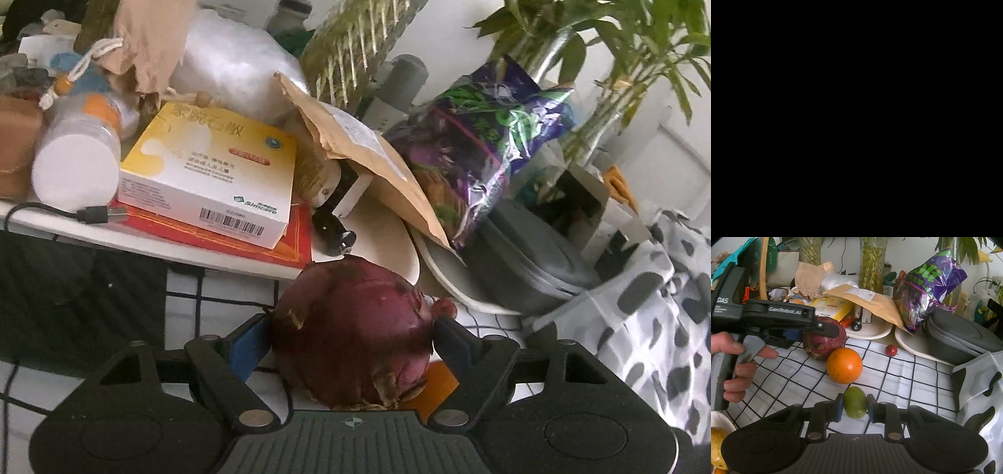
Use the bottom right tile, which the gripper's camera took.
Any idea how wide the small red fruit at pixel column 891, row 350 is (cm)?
2.3
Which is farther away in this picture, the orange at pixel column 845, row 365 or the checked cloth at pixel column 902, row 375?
checked cloth
